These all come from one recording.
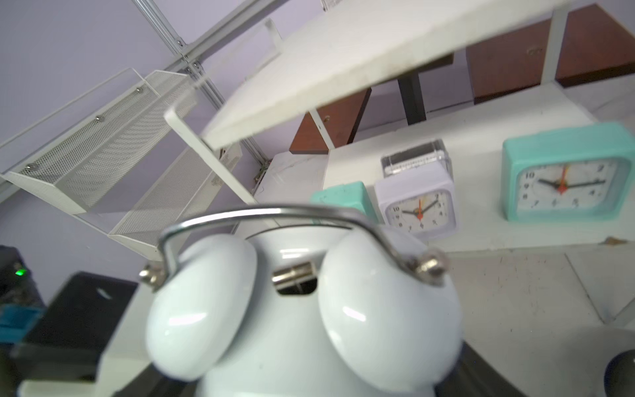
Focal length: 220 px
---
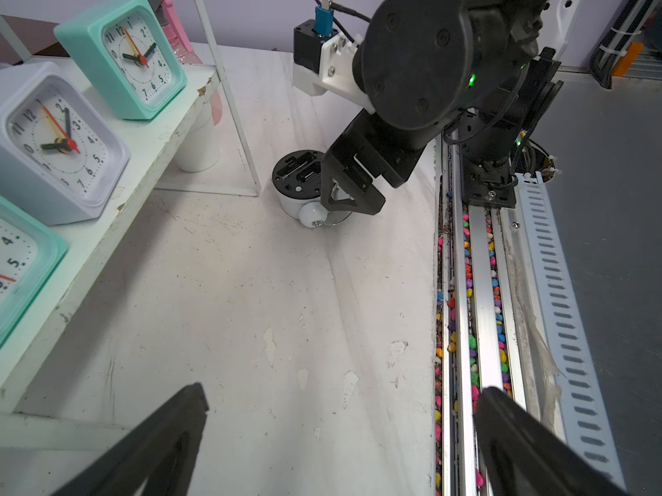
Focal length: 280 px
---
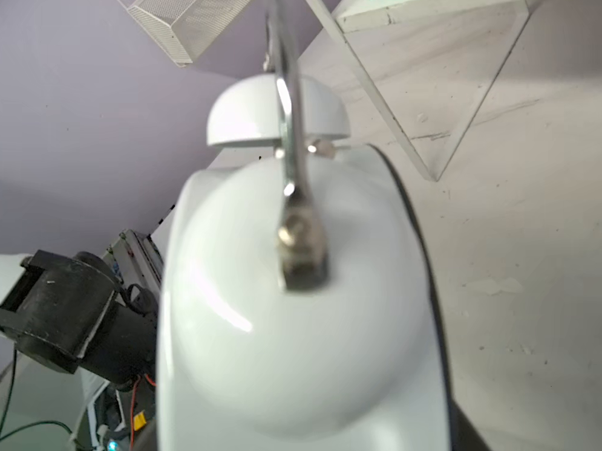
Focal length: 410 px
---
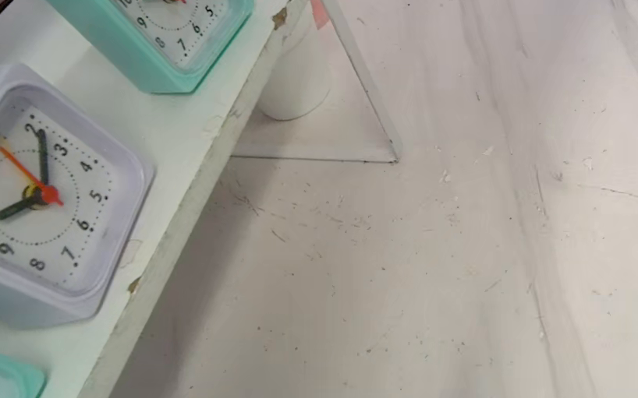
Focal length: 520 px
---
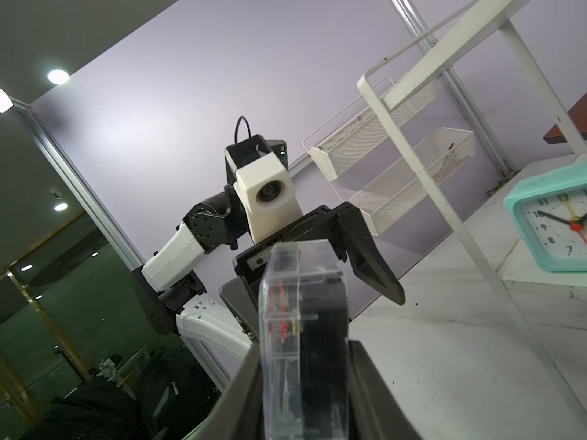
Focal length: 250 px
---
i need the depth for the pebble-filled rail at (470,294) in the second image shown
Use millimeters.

~321 mm

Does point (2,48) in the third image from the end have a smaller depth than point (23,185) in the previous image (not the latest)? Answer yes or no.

No

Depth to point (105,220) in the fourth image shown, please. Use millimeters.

~224 mm

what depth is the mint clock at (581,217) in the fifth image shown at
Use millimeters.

~148 mm

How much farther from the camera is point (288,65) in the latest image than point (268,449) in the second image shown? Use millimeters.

444 mm

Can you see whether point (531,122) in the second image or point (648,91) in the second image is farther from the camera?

Point (648,91) in the second image

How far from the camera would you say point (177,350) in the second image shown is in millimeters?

~299 mm

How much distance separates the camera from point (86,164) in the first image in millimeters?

~359 mm

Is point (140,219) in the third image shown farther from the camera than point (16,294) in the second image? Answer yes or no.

Yes

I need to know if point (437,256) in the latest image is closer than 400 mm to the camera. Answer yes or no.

No

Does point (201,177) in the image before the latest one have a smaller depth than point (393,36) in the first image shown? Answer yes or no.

No

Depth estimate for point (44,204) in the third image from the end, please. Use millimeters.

~640 mm

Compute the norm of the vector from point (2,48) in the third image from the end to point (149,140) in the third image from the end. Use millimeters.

~232 mm

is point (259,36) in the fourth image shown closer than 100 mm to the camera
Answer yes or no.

No

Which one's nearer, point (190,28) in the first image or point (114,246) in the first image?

Point (114,246) in the first image

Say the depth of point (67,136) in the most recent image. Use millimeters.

~661 mm

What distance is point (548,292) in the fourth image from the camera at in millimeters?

~302 mm

